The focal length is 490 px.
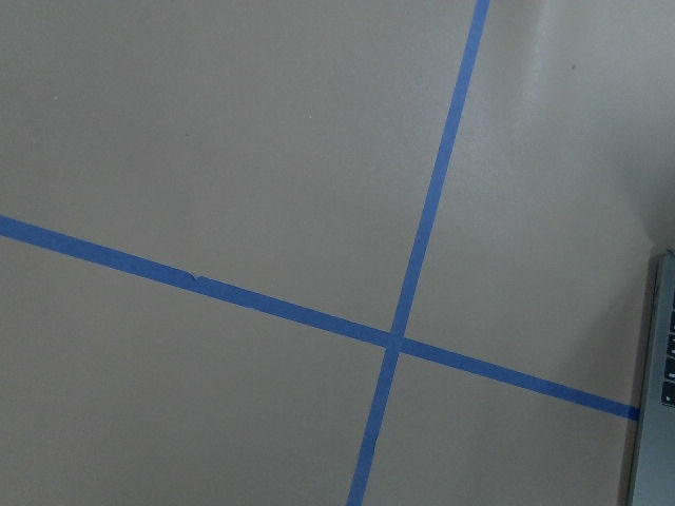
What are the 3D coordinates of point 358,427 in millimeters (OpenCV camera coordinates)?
(13, 107, 305)

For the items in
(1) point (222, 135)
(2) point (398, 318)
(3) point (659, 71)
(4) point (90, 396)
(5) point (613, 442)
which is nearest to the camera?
(4) point (90, 396)

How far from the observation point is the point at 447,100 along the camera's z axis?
34.3 centimetres

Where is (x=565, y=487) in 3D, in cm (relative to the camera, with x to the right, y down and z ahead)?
(16.4, 16.7, 35.0)

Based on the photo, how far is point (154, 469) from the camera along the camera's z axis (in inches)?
10.46

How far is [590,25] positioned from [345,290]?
29.9cm

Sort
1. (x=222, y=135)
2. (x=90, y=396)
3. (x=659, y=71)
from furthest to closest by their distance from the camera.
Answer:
1. (x=659, y=71)
2. (x=222, y=135)
3. (x=90, y=396)

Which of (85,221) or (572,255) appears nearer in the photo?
(85,221)

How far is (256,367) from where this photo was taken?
0.29 metres

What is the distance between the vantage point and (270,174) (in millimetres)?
298

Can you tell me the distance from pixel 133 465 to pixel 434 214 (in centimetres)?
23.5

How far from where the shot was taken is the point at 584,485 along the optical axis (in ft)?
1.17

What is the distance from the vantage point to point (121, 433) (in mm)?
262

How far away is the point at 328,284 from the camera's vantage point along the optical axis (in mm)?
305

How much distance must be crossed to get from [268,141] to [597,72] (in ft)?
0.91

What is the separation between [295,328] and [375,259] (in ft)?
0.22

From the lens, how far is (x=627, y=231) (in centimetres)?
38.8

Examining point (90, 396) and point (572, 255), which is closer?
point (90, 396)

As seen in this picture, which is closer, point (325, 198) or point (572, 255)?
point (325, 198)

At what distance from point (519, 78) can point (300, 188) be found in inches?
7.60

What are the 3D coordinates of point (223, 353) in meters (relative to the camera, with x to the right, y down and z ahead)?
(-0.066, 0.057, 0.282)

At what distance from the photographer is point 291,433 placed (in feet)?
0.95

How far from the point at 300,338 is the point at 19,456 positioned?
0.16 m
